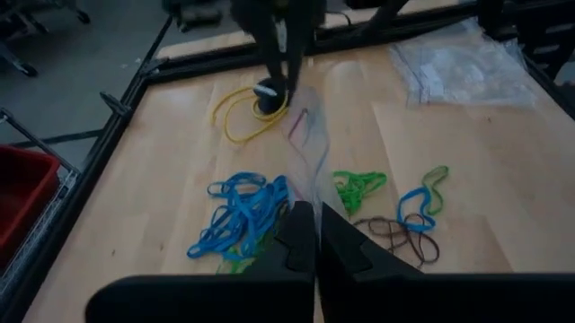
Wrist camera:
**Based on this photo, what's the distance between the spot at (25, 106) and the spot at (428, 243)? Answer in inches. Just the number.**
123.4

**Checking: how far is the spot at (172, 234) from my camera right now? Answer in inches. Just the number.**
15.4

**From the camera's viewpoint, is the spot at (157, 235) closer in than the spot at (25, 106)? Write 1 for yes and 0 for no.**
1

